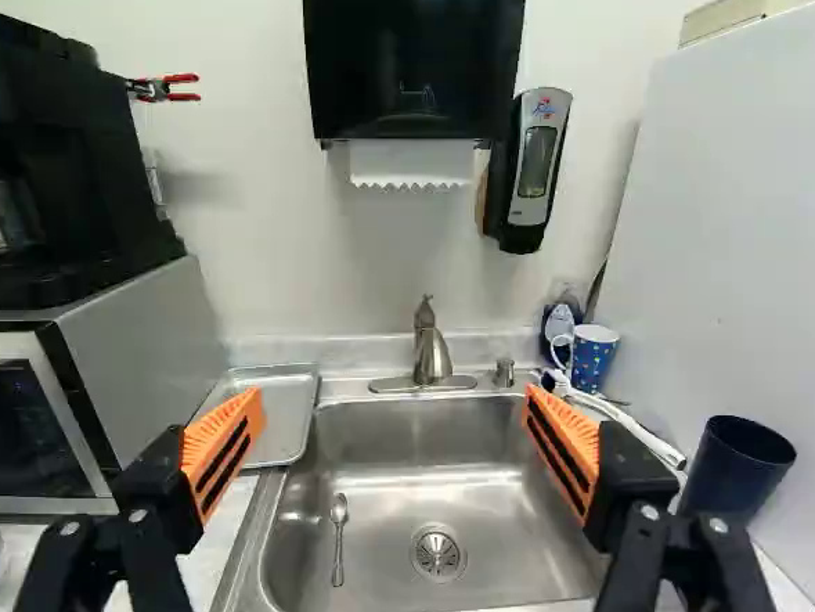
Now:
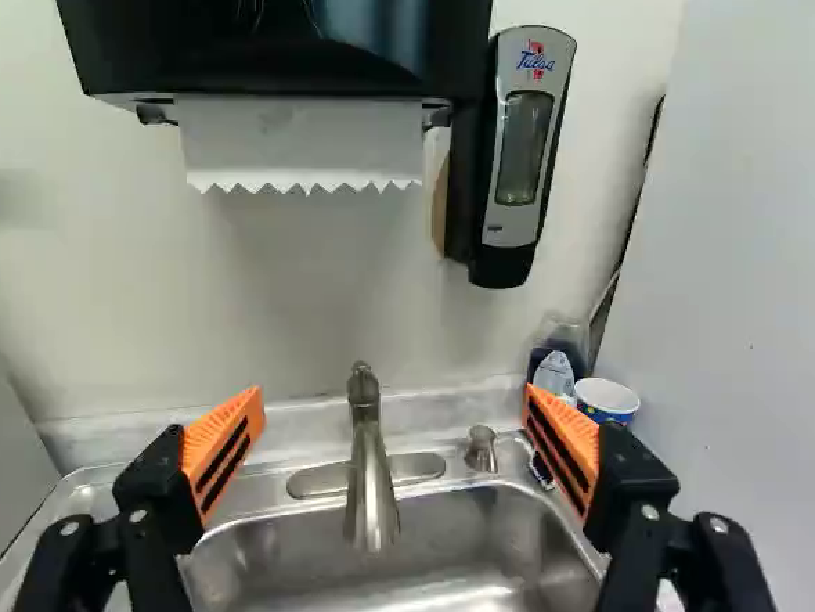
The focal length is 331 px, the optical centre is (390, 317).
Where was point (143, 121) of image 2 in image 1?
[322, 148]
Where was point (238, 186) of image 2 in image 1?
[375, 184]
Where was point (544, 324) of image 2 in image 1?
[553, 289]
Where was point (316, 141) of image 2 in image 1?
[417, 161]
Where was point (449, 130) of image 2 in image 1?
[488, 151]
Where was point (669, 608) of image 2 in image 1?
hidden
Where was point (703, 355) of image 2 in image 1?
[656, 297]
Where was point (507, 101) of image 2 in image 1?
[526, 133]
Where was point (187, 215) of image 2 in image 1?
[320, 202]
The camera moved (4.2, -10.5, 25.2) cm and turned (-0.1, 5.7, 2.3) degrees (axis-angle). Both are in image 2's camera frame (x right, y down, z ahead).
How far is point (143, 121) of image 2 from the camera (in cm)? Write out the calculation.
In image 1: (322, 148)
Lens distortion: small
Without the rotation = (322, 148) rotated by (0.1, -5.7, -2.3) degrees = (280, 146)
Disparity in x = 280 - 143 = 137 px
Pixels from centre = 280 - 390 = -110 px
Depth = (focal length * move right - pixels from centre * move ahead) / disparity = (331 * 4.2 - (-110) * 25.2) / 137 = (1390.2 - (-2772)) / 137 = 4162.2 / 137 = 30.4 cm
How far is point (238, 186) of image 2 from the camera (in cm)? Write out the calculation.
In image 1: (375, 184)
Lens distortion: small
Without the rotation = (375, 184) rotated by (0.1, -5.7, -2.3) degrees = (336, 183)
Disparity in x = 336 - 238 = 98 px
Pixels from centre = 336 - 390 = -54 px
Depth = (focal length * move right - pixels from centre * move ahead) / disparity = (331 * 4.2 - (-54) * 25.2) / 98 = (1390.2 - (-1360.8)) / 98 = 2751 / 98 = 28.1 cm
